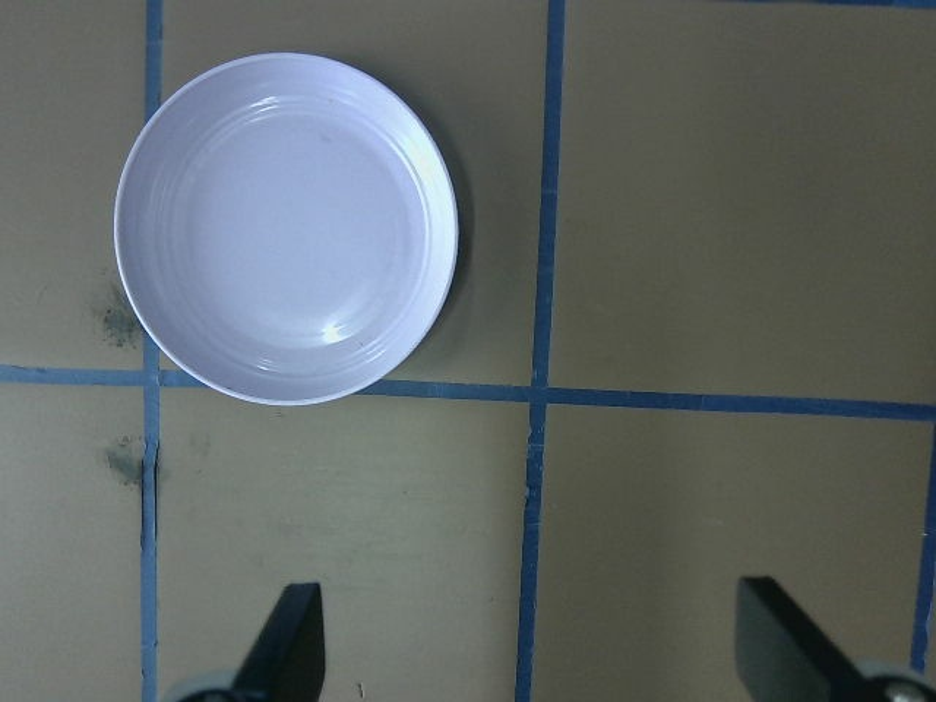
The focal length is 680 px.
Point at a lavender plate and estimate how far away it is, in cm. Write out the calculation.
Pixel: (285, 225)
Opposite edges: (285, 53), (285, 404)
Size in the image = 404 - 53 = 351 px
Physical size: about 20.0 cm
Distance = focal length * physical size / size in the image = 680 * 20.0 / 351 = 38.7 cm
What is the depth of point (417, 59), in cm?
40.2
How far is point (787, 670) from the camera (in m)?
0.12
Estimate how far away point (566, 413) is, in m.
0.41
